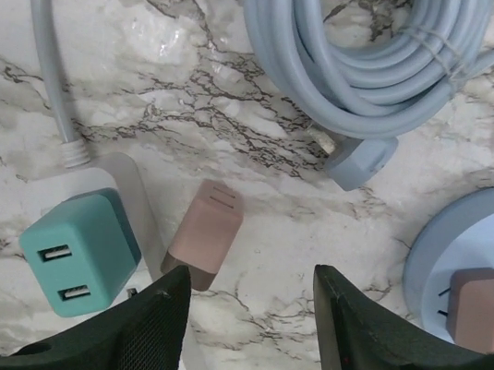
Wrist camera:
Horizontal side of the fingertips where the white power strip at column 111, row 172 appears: left
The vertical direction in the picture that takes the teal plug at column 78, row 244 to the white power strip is up.
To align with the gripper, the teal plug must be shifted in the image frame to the right.
